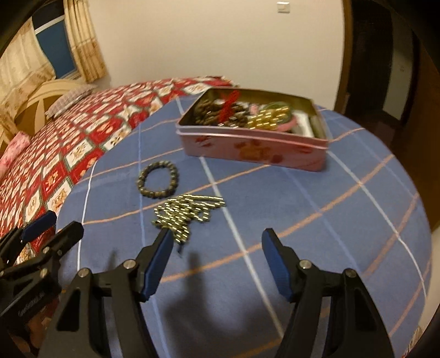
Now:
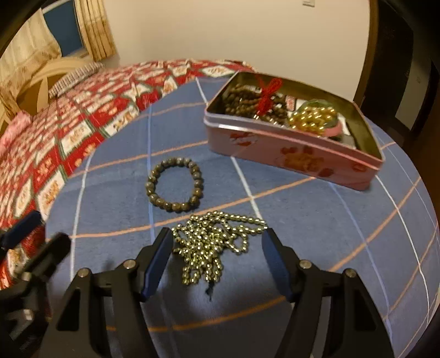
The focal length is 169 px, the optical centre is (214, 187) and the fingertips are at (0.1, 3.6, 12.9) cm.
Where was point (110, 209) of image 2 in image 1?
[110, 202]
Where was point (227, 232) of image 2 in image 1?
[194, 207]
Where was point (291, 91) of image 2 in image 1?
[255, 98]
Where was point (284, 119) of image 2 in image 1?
[245, 123]
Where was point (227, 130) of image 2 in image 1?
[192, 136]
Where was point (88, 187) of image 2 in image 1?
[92, 188]
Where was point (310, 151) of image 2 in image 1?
[257, 143]
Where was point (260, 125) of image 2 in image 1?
[219, 129]
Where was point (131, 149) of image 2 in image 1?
[125, 158]
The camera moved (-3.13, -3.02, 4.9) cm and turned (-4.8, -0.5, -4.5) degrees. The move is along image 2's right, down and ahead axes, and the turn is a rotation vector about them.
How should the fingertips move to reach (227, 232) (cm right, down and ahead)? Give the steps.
Same point in image 1: (194, 207)
Lens distortion: small
With the camera's turn undone = (194, 207) rotated by (4.8, 0.5, 4.5) degrees = (195, 191)
Disparity in y = 191 - 232 = -41 px
Pixels from centre = 191 - 187 = 4 px
Depth = (focal length * move down - pixels from centre * move ahead) / disparity = (169 * (-3.02) - 4 * 4.9) / (-41) = (-510.38 - 19.6) / (-41) = -529.98 / (-41) = 12.9 cm
Right of the camera = (x - centre x) * depth / focal length = (227 - 214) * 12.9 / 169 = 1.0 cm
Down from the camera = (y - centre y) * depth / focal length = (232 - 187) * 12.9 / 169 = 3.4 cm
Offset = (right, down, depth) - fingertips = (1.0, 3.4, 12.9) - (0.1, 3.6, 12.9) = (0.9, -0.2, 0.0) cm
Between the fingers? yes
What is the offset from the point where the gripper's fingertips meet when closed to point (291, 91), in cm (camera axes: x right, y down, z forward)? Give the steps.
Same point in image 1: (255, 98)
Lens distortion: too large to triangulate
Depth ~ 21.9 cm
Right of the camera ~ 12.4 cm
Down from the camera ~ -15.7 cm
Offset = (right, down, depth) - fingertips = (12.4, -15.7, 21.9) - (0.1, 3.6, 12.9) = (12.3, -19.3, 9.0) cm
Between the fingers? no
